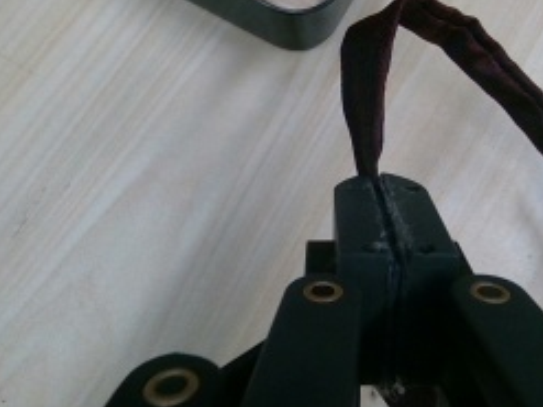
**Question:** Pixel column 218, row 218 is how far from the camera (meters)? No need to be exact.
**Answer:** It's roughly 0.19 m from the lens.

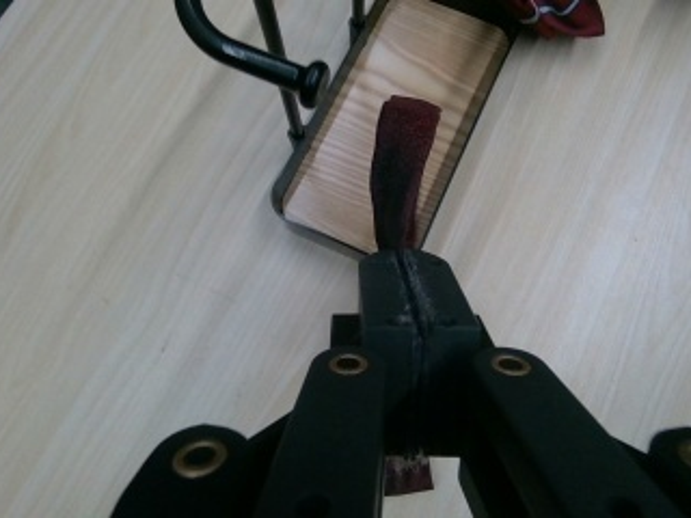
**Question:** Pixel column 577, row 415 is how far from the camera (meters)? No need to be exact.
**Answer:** It's roughly 0.06 m from the lens.

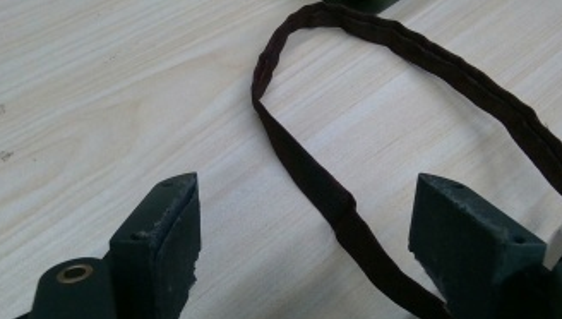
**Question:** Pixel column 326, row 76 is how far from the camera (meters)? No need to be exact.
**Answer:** It's roughly 0.18 m from the lens.

